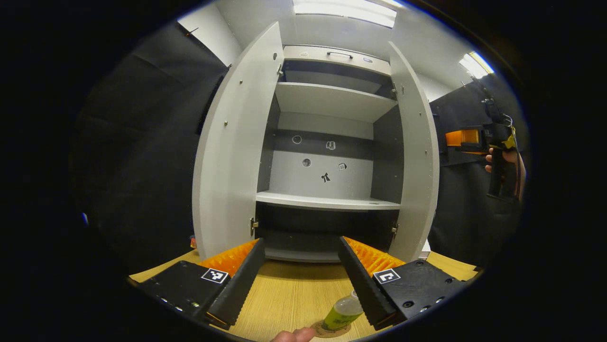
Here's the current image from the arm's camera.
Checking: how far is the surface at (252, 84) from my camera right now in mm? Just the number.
239
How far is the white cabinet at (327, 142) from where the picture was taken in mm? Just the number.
655
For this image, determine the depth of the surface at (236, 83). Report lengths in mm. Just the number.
176
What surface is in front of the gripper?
A light wood-grain tabletop.
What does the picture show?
A fisheye view from a gripper facing an open white cabinet with shelves, with a hand near a small bottle below and another gripper held at the right.
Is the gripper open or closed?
It is open.
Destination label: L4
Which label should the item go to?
The item should go to L4.
